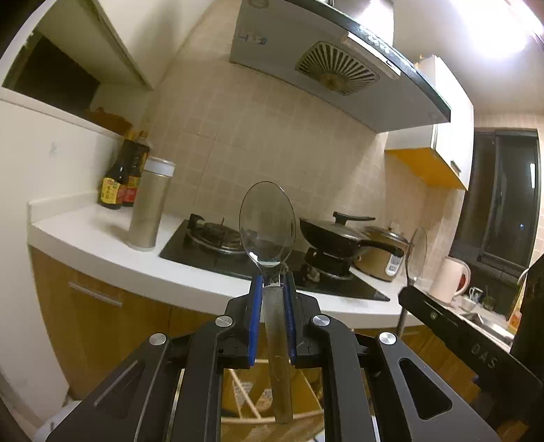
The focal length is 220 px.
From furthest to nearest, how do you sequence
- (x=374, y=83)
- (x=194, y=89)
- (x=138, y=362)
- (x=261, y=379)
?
(x=194, y=89) → (x=374, y=83) → (x=261, y=379) → (x=138, y=362)

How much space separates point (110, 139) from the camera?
1.787 feet

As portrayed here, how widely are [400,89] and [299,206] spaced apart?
0.711 metres

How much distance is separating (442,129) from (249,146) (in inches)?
38.98

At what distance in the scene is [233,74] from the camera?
818mm

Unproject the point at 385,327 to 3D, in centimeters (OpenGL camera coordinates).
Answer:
(34.4, -32.0, -52.8)

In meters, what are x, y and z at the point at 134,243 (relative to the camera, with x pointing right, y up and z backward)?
(-0.301, -0.048, -0.398)

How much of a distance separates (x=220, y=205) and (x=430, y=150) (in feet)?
3.421

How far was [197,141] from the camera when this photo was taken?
84.6 centimetres

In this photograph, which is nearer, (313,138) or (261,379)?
(261,379)

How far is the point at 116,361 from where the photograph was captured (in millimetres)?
347

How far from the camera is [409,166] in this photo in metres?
1.113

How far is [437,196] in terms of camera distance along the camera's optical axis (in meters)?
1.163

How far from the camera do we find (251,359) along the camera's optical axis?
0.066 m

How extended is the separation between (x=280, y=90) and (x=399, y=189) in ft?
3.002

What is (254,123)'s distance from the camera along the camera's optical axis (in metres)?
0.893

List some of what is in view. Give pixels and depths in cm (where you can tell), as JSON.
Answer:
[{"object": "steel canister", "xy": [149, 202], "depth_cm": 40.2}, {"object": "yellow slatted basket", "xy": [246, 396]}, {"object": "white counter", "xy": [99, 236], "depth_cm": 36.8}, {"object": "white kettle", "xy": [450, 278], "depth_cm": 77.4}, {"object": "range hood", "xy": [325, 66], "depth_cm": 68.7}]

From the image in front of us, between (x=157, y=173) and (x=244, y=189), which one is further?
(x=244, y=189)
